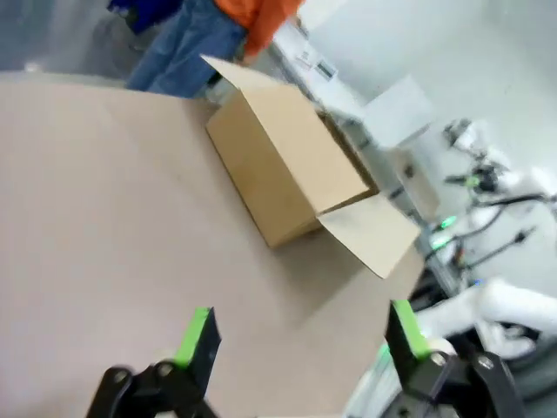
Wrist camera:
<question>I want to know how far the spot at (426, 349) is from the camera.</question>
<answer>roughly 9.4 centimeters</answer>
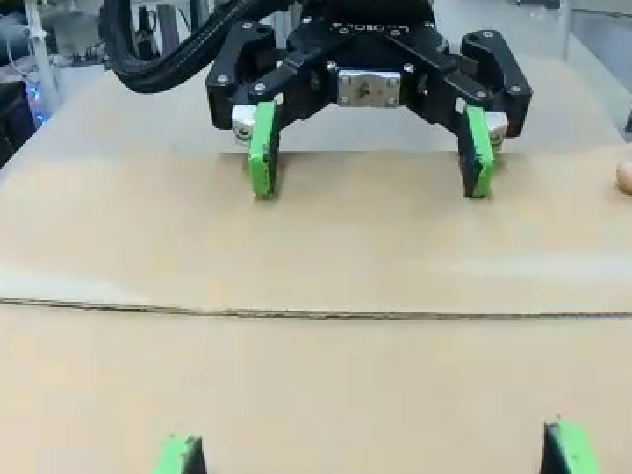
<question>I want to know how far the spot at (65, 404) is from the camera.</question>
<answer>roughly 16.6 centimeters</answer>
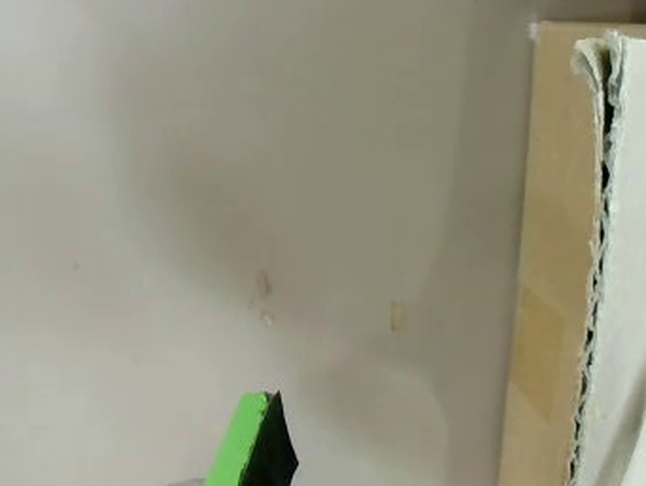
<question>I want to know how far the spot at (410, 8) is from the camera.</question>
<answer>roughly 24.4 centimeters</answer>
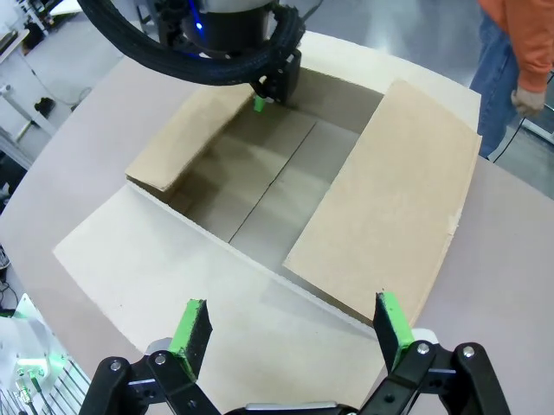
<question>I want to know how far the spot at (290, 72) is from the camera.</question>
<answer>roughly 25.4 centimeters</answer>
